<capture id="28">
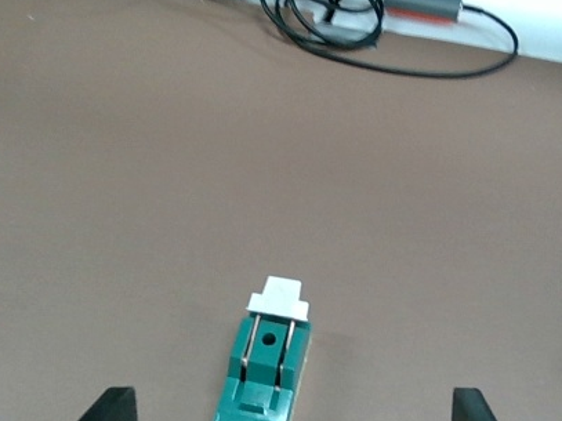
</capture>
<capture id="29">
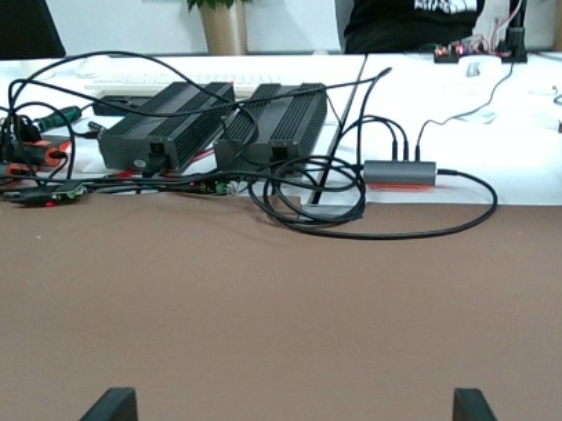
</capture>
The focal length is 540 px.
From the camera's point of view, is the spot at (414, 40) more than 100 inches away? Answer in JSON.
{"result": false}
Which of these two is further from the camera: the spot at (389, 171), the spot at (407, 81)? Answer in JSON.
{"result": "spot at (407, 81)"}
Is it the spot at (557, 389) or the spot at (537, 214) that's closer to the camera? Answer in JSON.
{"result": "spot at (557, 389)"}
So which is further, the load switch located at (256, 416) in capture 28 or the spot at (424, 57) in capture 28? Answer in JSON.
{"result": "spot at (424, 57) in capture 28"}
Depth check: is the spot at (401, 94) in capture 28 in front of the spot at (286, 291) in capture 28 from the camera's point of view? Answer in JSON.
{"result": false}
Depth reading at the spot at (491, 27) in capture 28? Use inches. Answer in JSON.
{"result_in": 24.7}
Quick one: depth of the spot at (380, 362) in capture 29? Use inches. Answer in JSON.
{"result_in": 17.3}
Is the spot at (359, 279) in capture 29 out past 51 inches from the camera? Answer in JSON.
{"result": false}
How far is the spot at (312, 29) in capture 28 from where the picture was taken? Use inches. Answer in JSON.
{"result_in": 24.0}
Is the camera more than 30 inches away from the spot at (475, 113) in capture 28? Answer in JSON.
{"result": false}
